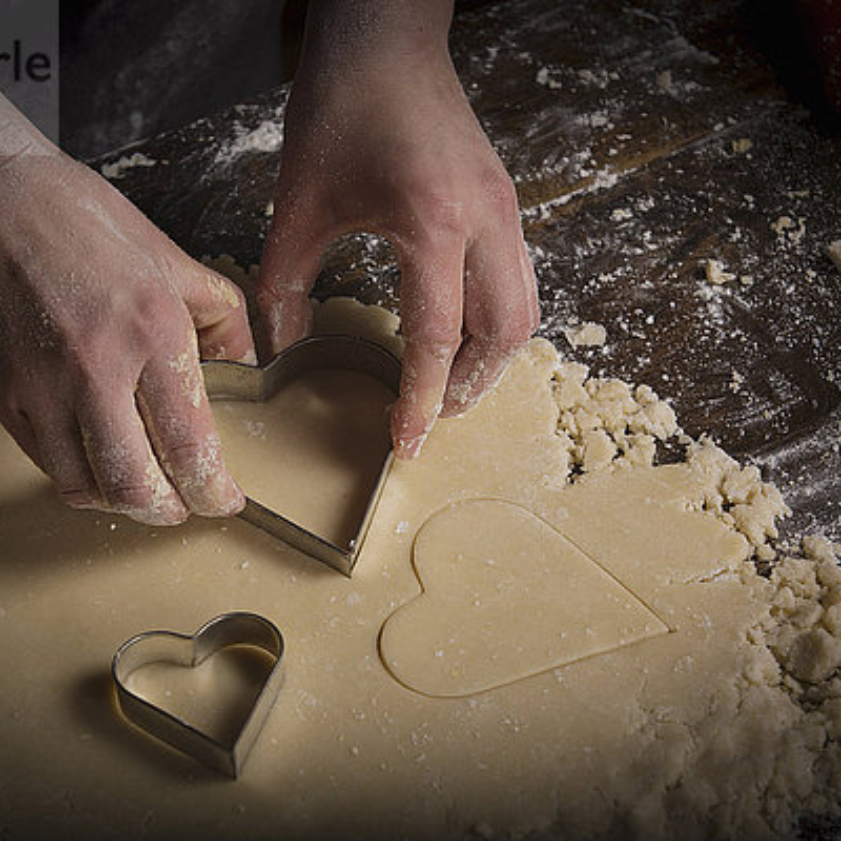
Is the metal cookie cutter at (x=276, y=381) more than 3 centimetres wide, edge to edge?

yes

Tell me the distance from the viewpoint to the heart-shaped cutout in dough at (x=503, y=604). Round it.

roughly 55 centimetres

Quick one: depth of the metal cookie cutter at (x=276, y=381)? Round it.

roughly 59 centimetres

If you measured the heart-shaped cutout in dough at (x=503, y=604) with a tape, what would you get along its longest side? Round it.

roughly 8 centimetres

